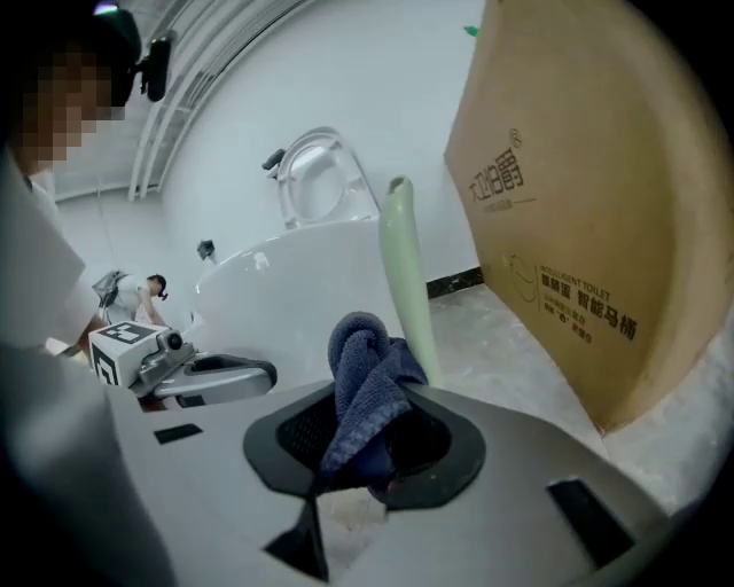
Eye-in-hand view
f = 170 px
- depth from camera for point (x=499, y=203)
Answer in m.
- 0.340 m
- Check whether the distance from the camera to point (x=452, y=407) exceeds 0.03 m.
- Yes
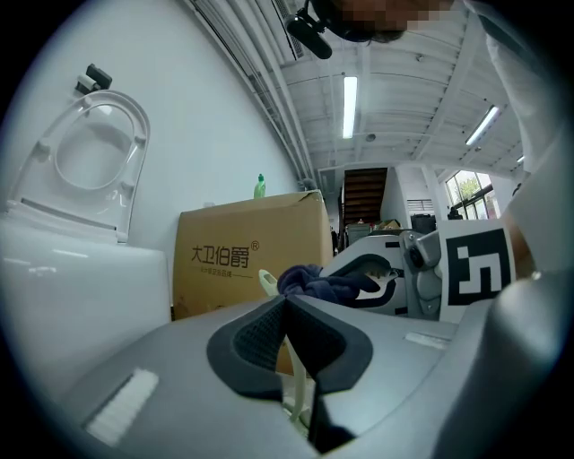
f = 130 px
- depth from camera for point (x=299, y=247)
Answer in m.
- 0.415 m
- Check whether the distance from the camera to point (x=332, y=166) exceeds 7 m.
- No
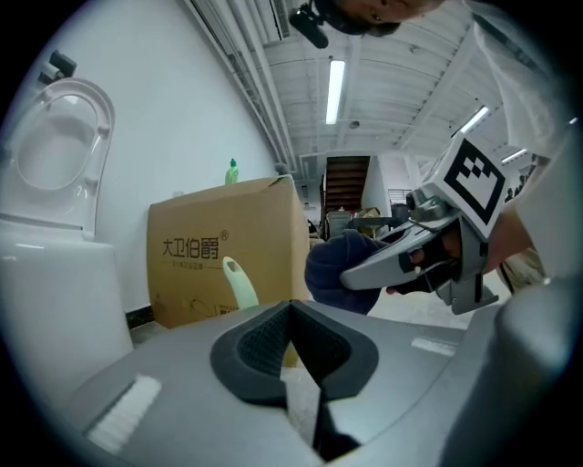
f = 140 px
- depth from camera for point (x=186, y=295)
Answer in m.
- 0.444 m
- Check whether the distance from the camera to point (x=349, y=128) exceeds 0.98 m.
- Yes
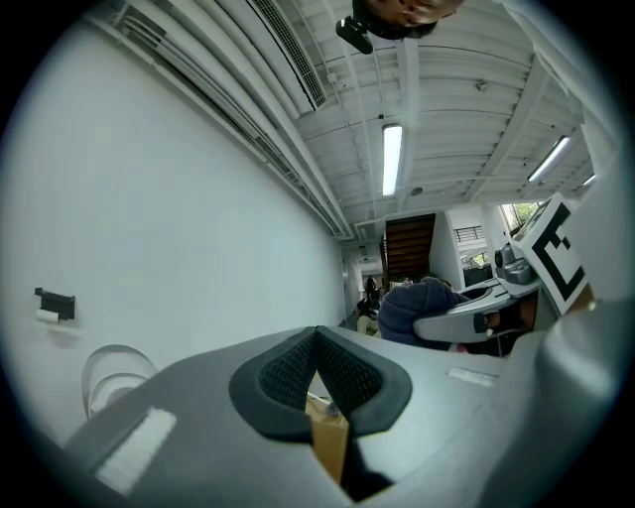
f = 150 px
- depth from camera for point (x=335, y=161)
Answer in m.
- 1.807 m
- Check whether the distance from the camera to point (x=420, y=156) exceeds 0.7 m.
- Yes
